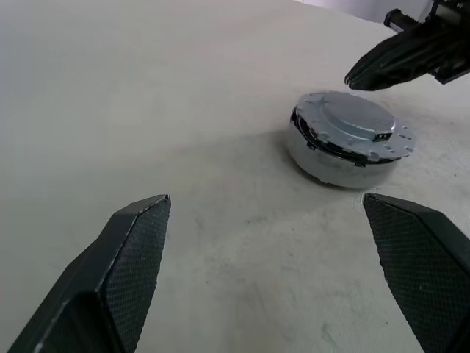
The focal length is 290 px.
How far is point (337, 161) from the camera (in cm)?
20.9
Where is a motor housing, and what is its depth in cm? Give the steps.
Position in the image: (323, 163)
Edge pixels: (289, 121), (399, 160)
Apparent size = sqrt((399 - 289)**2 + (160 - 121)**2) = 117 px
Actual size ~ 8.6 cm
Distance from the camera = focal length * actual size / apparent size = 290 * 8.6 / 117 = 21.3 cm
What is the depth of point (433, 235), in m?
0.067
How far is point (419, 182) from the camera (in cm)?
25.3
